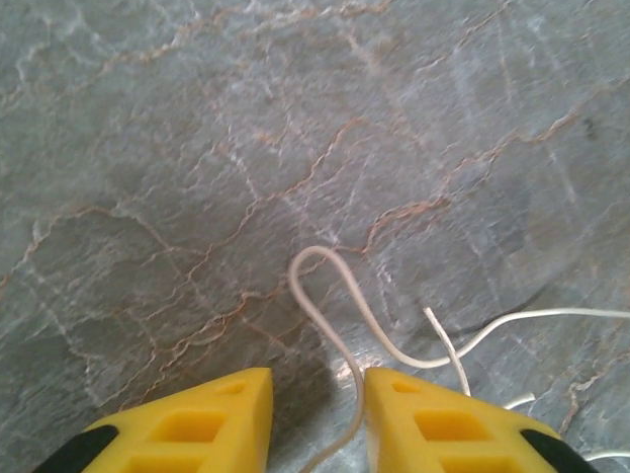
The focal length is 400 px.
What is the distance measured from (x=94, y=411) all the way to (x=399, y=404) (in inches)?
2.47

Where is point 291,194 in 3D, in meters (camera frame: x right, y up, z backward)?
(-0.006, 0.010, -0.096)

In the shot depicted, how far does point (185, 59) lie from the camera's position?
0.09m

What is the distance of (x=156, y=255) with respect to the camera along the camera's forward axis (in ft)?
0.28

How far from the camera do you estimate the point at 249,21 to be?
0.09 metres

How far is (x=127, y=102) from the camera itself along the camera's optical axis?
0.08 meters

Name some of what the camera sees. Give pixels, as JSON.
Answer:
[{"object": "white cable", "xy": [371, 319]}]

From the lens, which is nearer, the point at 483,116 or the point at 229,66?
the point at 229,66

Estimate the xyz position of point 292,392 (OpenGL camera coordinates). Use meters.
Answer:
(-0.006, -0.039, -0.099)

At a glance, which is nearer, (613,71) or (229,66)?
(229,66)

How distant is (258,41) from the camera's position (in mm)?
92

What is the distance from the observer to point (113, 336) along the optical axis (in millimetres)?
83

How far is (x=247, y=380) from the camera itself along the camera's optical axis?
82 millimetres

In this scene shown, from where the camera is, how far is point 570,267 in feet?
0.44

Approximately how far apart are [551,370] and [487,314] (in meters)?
0.04

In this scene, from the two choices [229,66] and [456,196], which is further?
[456,196]

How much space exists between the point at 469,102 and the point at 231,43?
6.9 cm

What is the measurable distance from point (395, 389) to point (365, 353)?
2.6cm
